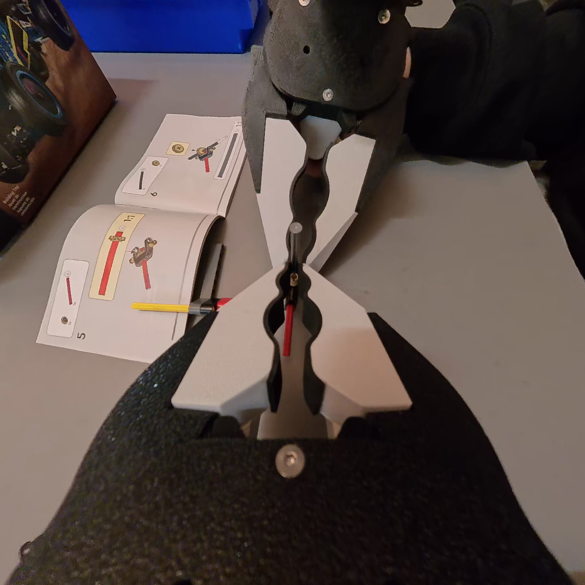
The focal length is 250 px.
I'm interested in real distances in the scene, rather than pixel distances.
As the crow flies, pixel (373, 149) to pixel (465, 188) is 136 millimeters.
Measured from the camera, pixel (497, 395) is 152 millimeters away.
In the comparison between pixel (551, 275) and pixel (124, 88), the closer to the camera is pixel (551, 275).
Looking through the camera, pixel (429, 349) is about 165 millimeters away.
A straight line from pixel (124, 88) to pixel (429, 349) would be 437 millimeters long.
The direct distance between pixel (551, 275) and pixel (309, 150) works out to 203 millimeters.
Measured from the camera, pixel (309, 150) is 173 millimeters away.
